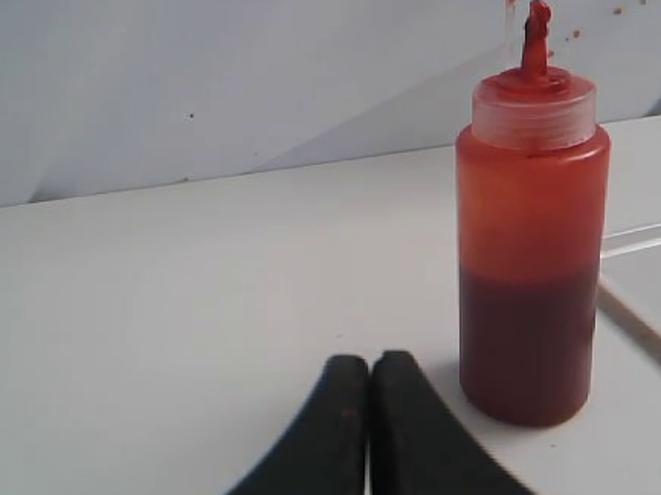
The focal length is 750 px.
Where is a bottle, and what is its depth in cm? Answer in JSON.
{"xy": [533, 152], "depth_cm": 30.9}
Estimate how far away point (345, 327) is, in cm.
47.2
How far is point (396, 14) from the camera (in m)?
0.661
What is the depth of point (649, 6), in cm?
71.5
